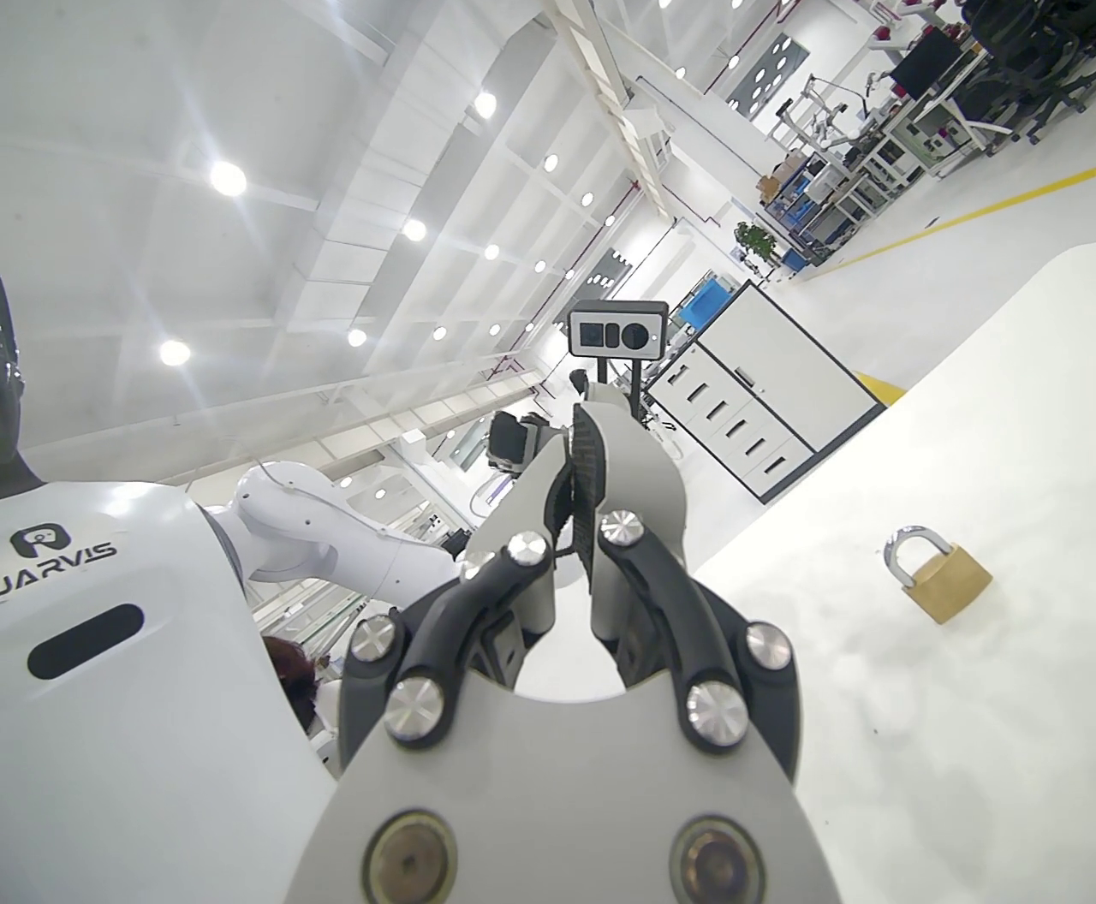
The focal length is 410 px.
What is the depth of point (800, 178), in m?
5.14
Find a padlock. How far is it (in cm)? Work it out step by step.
Location: (945, 585)
Endpoints: (907, 595), (955, 544)
Apparent span = √((955 − 907)² + (595 − 544)²) = 70 px
Physical span ≈ 4.2 cm
Depth = focal length × physical span ÷ apparent span = 410 × 4.2 ÷ 70 = 24.6 cm
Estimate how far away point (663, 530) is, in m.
0.10
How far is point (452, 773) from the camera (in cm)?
6.0
